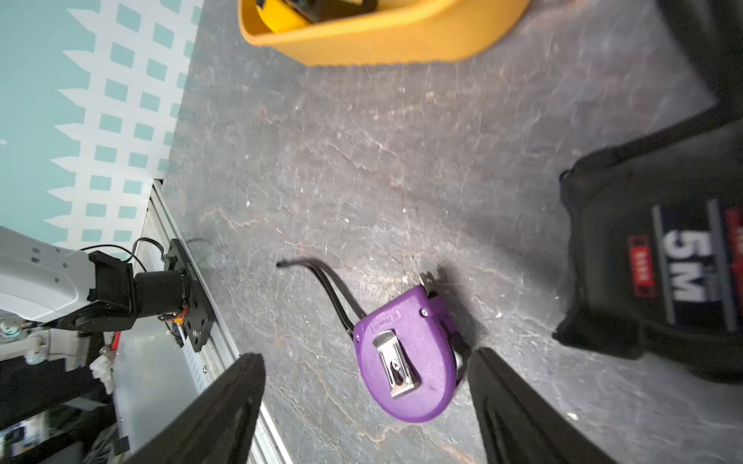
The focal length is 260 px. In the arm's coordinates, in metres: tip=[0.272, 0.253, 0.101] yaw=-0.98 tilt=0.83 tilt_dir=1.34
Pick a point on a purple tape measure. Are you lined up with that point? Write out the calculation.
Purple tape measure: at (406, 362)
Going straight down, the gripper lands at: (438, 330)
Error right in the image ≈ -0.018 m
Error up in the image ≈ -0.020 m
Image right, in the arm's axes = (cos(yaw), sin(yaw)) = (cos(-0.98), sin(-0.98)) = (0.557, -0.830)
Image up, in the arm's axes = (-sin(yaw), cos(yaw)) = (0.830, 0.557)
Move = error right × image right + error up × image up = -0.018 × (0.557, -0.830) + (-0.020) × (0.830, 0.557) = (-0.027, 0.004) m
Target = tip + move = (0.272, 0.253) + (-0.027, 0.004) = (0.245, 0.257) m
Distance to move = √((-0.027)² + 0.004²) = 0.027 m
Lined up (within 0.02 m)? 0.027 ≥ 0.02, so no
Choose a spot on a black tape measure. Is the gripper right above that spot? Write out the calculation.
Black tape measure: at (659, 274)
Going straight down, the gripper lands at: (438, 330)
Error right in the image ≈ 0.086 m
Error up in the image ≈ 0.035 m
Image right, in the arm's axes = (cos(yaw), sin(yaw)) = (cos(-0.98), sin(-0.98)) = (0.557, -0.830)
Image up, in the arm's axes = (-sin(yaw), cos(yaw)) = (0.830, 0.557)
Move = error right × image right + error up × image up = 0.086 × (0.557, -0.830) + 0.035 × (0.830, 0.557) = (0.077, -0.052) m
Target = tip + move = (0.272, 0.253) + (0.077, -0.052) = (0.349, 0.201) m
Distance to move = √(0.077² + (-0.052)²) = 0.093 m
Lined up (within 0.02 m)? 0.093 ≥ 0.02, so no
